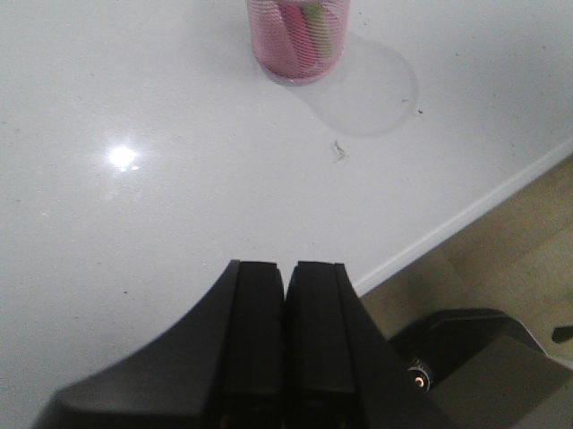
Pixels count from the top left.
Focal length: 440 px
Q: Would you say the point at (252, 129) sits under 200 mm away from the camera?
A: No
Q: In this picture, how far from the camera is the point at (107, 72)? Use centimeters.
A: Approx. 38.5 cm
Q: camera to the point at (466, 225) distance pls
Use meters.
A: Approx. 0.331 m
